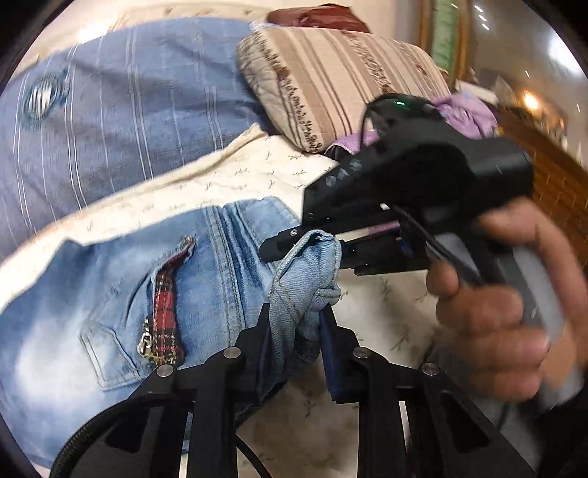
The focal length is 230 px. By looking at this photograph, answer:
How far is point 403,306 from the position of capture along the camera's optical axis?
0.135 meters

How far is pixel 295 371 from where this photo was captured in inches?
4.32

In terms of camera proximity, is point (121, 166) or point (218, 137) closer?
point (121, 166)

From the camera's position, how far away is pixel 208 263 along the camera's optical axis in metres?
0.159

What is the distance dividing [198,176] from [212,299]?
187 millimetres

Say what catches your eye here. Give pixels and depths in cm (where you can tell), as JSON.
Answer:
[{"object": "cream leaf-print bedsheet", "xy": [228, 176], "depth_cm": 25.6}, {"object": "blue striped shirt", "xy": [110, 121]}, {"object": "striped beige pillow", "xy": [330, 81], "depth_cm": 29.5}]

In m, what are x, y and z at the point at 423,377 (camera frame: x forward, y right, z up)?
(0.060, 0.044, -0.044)

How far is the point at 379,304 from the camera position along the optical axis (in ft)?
0.449

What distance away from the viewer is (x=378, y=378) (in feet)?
0.202

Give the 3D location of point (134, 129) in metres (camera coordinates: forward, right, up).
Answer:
(0.230, -0.234, 0.174)

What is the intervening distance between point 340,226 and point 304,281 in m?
0.036

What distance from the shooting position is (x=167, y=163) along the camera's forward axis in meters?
0.278

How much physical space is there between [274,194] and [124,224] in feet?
0.527

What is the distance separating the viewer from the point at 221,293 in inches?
5.62

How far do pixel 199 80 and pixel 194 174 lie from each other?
172 millimetres

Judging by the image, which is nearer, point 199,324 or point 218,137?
point 199,324

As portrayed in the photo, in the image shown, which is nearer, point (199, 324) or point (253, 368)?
point (253, 368)

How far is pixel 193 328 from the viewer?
0.129 meters
